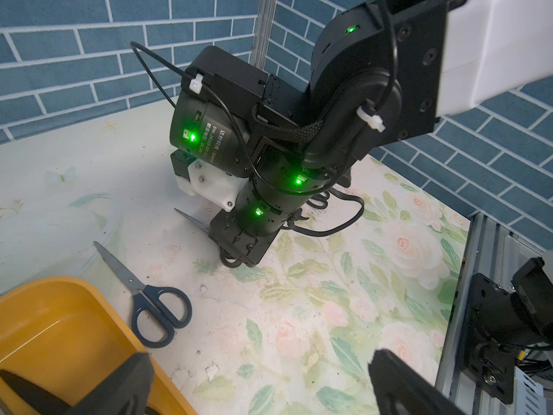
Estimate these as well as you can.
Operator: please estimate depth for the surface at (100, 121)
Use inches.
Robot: Maybe 17.1in.
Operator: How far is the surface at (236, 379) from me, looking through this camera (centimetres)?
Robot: That's 24.9cm.
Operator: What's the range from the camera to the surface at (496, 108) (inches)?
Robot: Looks like 19.0in.
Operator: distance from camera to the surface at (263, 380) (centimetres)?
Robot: Somewhere near 25.6cm.
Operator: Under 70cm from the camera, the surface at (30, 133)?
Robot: yes
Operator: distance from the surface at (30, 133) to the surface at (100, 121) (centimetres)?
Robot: My estimate is 11.3cm.
